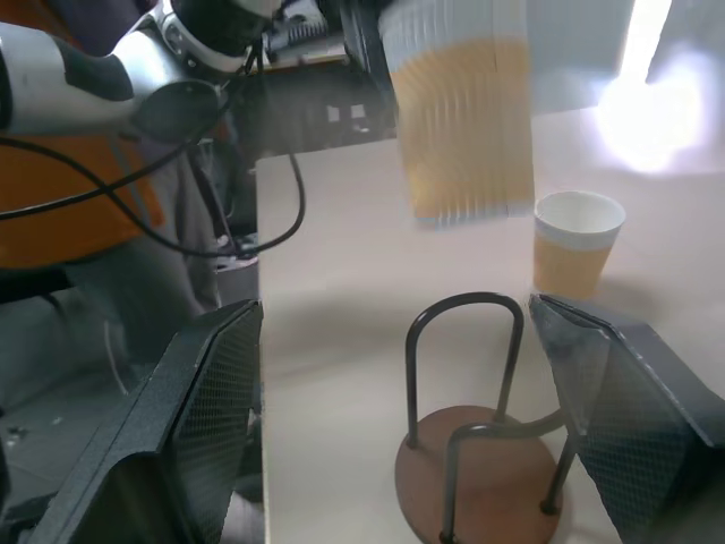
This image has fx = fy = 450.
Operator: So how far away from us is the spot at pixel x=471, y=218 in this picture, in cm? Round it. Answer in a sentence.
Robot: The camera sees the spot at pixel x=471, y=218 at a depth of 17 cm.
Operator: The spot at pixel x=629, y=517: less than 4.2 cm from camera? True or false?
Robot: false
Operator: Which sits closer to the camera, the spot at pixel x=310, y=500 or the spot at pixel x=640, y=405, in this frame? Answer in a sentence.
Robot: Of the spot at pixel x=310, y=500 and the spot at pixel x=640, y=405, nearest the camera position is the spot at pixel x=640, y=405.
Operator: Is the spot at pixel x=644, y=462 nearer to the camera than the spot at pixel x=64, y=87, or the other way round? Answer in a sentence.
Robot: Of the spot at pixel x=644, y=462 and the spot at pixel x=64, y=87, the one nearer the lens is the spot at pixel x=644, y=462.
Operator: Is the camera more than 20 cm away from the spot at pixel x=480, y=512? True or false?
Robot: true
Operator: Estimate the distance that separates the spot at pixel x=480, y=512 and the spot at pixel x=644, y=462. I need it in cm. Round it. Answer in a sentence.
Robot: The distance separating the spot at pixel x=480, y=512 and the spot at pixel x=644, y=462 is roughly 22 cm.
